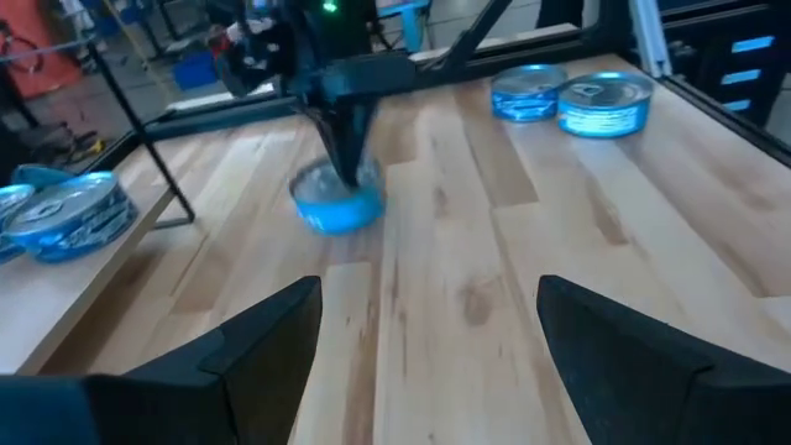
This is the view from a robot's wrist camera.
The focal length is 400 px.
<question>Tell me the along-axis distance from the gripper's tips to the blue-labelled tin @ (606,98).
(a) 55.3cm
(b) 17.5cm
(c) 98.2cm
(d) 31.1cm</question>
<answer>d</answer>
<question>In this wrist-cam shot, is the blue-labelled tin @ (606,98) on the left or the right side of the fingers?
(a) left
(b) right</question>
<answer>b</answer>
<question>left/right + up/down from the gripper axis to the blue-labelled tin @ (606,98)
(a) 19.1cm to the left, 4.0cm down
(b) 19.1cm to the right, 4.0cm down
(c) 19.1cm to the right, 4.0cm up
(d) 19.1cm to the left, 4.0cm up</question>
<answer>c</answer>
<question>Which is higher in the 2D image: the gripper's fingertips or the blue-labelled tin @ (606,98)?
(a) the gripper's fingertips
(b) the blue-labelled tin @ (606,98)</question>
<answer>b</answer>
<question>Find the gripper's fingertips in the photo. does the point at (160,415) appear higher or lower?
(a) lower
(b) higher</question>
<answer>a</answer>
